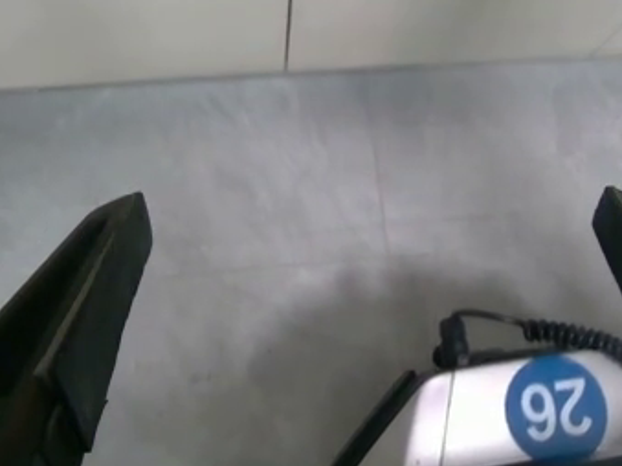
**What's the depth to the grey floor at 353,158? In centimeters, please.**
83.6

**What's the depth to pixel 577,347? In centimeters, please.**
55.6

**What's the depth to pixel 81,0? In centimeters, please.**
55.1

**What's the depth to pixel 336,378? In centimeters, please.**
76.9

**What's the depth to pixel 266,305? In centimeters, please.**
78.3

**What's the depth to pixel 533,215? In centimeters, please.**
84.0

